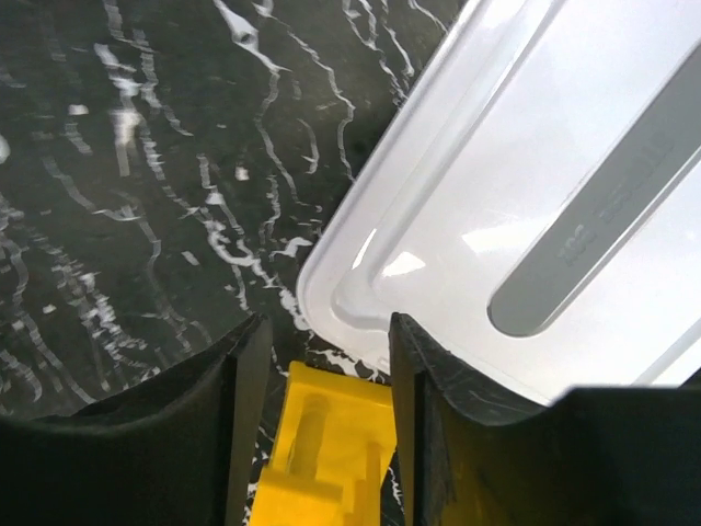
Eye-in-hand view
> Give me the direct distance from the surface at (667, 192) to the surface at (622, 306). No need to be exact.
In the real scene, the surface at (667, 192) and the surface at (622, 306) are separated by 6 centimeters, point to point.
> Let me know the depth of the surface at (435, 132). No need to be exact.
From the lens, the surface at (435, 132) is about 23 centimeters away.
> Do you think the surface at (260, 466) or the surface at (622, 306) is closer to the camera?
In the depth comparison of the surface at (260, 466) and the surface at (622, 306), the closer one is the surface at (622, 306).
> So how far away from us is the surface at (667, 192) in this picture? No need to be exact.
The surface at (667, 192) appears at a camera distance of 22 centimeters.
> Tell me the distance from the viewpoint to the surface at (365, 258). No need to be exact.
The estimated depth of the surface at (365, 258) from the camera is 25 centimeters.
